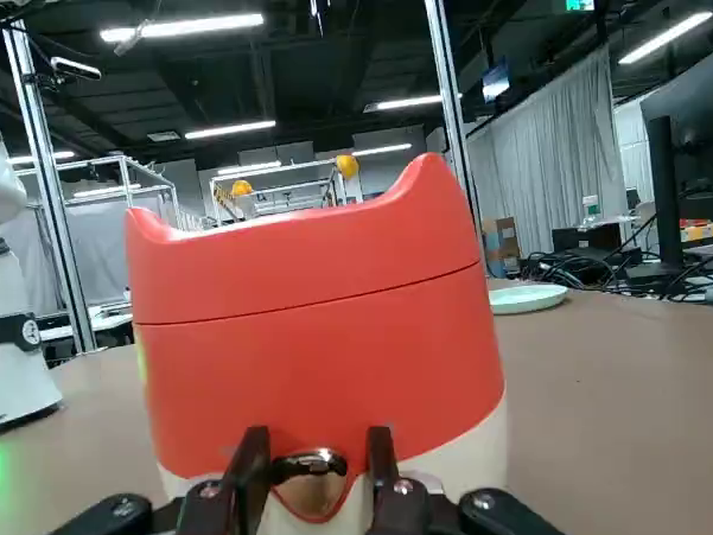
what is distance of the silver latch at (x=306, y=466) to the camera
(Unit: centimetres) Roughly is fine. Write numbers in words. Fifteen centimetres.
